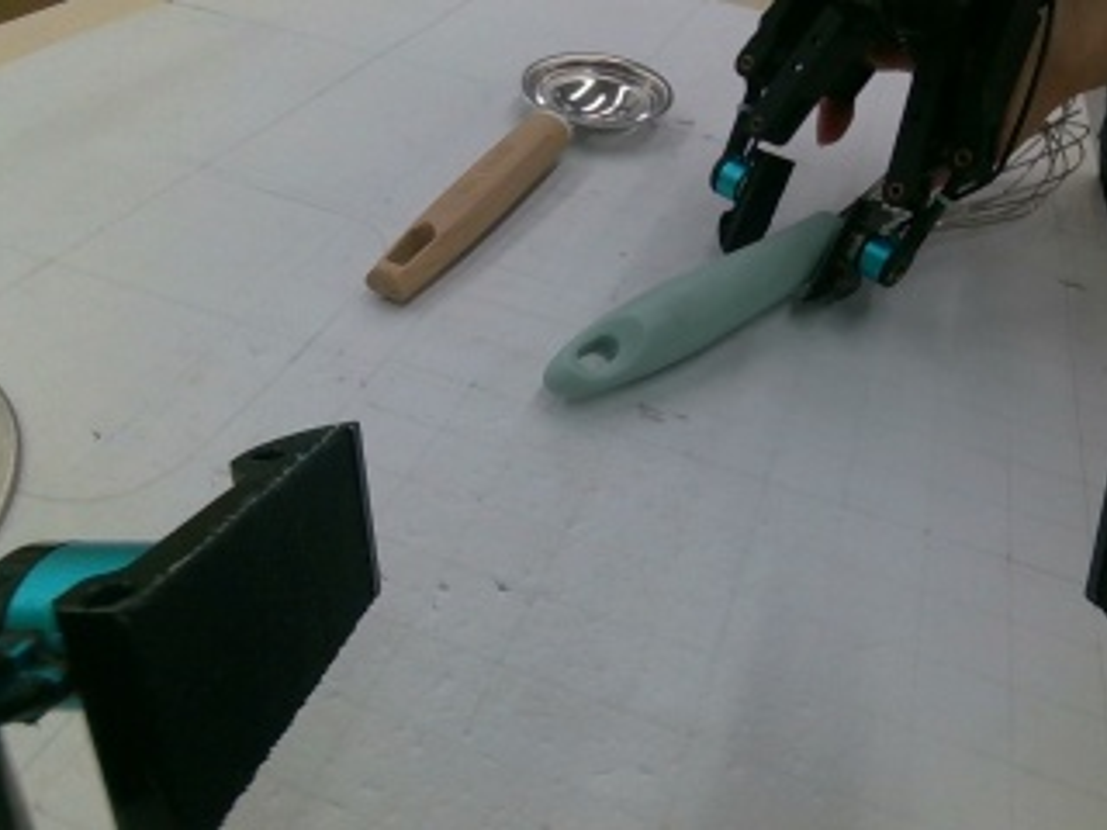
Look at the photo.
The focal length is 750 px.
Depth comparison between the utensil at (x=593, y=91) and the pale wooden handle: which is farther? The utensil
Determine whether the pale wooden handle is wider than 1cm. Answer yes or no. Yes
